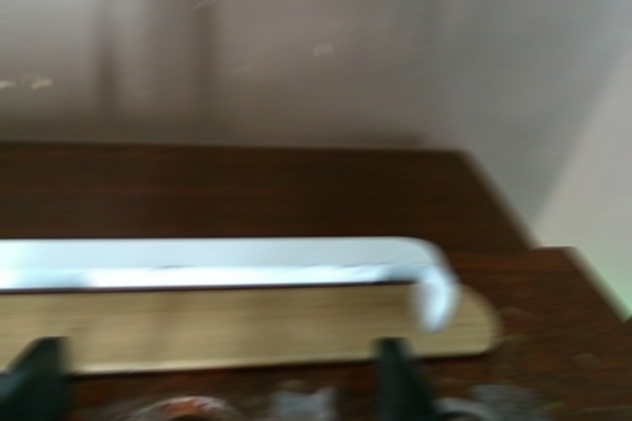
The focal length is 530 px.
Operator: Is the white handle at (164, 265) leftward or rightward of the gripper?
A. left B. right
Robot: A
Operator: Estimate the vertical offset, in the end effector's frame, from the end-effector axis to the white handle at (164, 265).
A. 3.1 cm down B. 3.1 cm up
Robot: B
